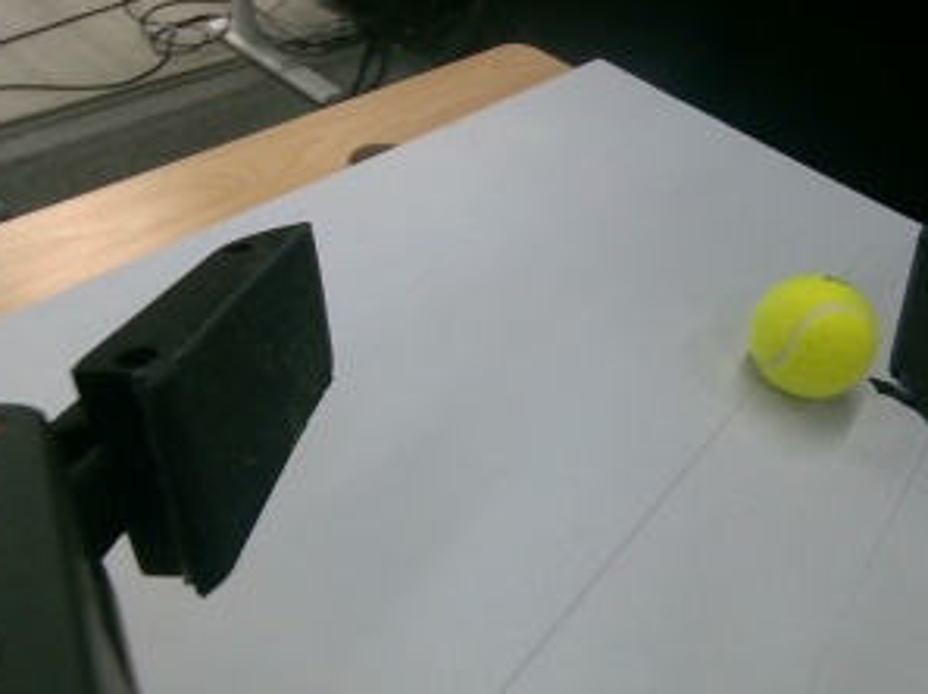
To grasp the tennis ball at (813,320), the gripper must open about 62 millimetres.
